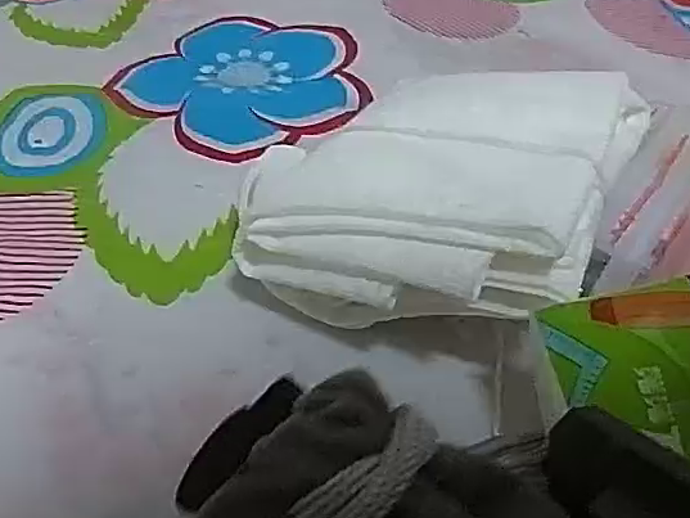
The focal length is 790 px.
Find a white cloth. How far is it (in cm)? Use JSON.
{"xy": [464, 194], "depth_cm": 14.3}
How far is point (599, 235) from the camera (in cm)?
16.4
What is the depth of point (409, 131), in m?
0.160
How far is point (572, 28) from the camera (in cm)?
27.8
